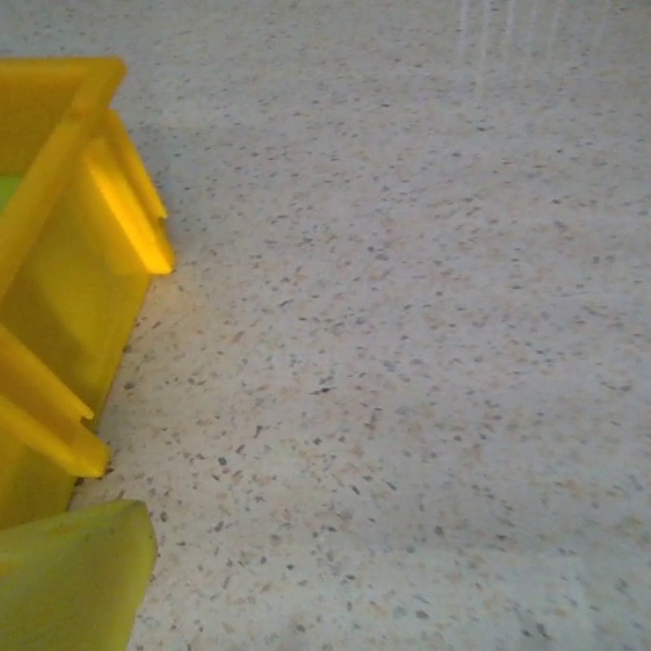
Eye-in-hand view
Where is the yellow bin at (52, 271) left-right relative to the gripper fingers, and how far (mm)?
108 millimeters to the left
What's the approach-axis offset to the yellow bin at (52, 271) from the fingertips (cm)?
around 8.0 centimeters
